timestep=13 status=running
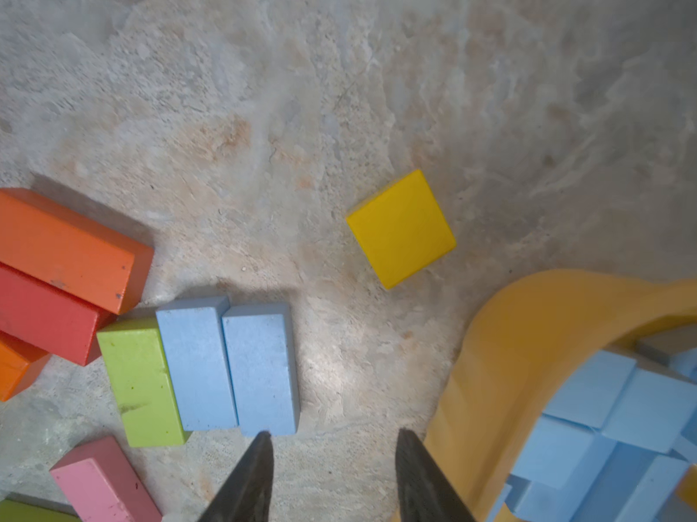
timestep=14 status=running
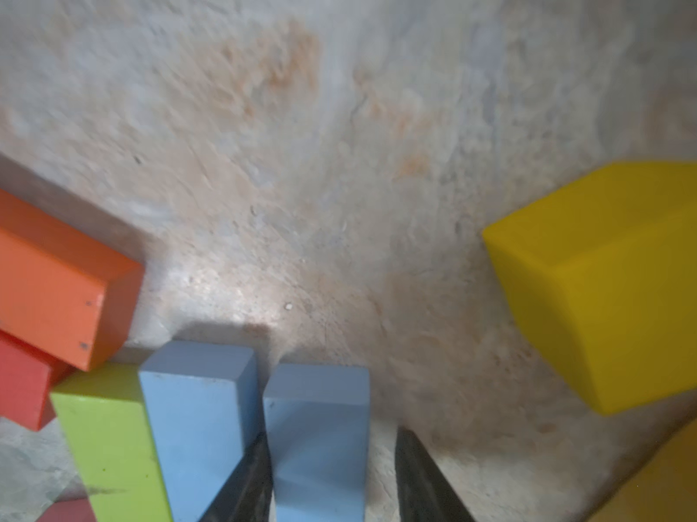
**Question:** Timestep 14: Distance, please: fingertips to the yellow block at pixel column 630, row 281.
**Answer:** 8 cm.

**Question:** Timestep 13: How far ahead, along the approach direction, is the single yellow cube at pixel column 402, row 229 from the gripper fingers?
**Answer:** 4 cm.

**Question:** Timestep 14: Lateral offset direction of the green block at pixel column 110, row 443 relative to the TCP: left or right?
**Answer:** Left.

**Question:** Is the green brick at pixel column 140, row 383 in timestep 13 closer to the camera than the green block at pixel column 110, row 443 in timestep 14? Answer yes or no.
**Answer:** No.

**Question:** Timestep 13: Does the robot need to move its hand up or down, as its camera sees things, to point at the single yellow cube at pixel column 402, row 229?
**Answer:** Up.

